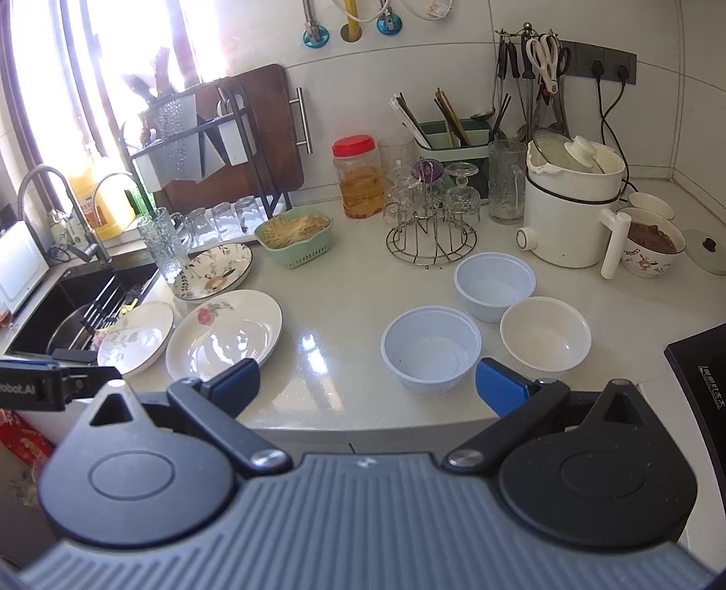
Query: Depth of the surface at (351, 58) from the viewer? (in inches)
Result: Looking through the camera, the surface at (351, 58) is about 23.8 inches away.
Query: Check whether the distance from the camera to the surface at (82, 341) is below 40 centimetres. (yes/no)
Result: no
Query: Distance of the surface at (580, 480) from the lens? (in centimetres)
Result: The distance between the lens and the surface at (580, 480) is 4.2 centimetres.
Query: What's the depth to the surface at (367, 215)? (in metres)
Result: Measured from the camera, the surface at (367, 215) is 0.732 metres away.
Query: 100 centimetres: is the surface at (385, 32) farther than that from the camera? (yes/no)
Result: no
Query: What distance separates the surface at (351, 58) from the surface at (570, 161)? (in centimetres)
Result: A straight line from the surface at (351, 58) to the surface at (570, 161) would be 48.5 centimetres long.
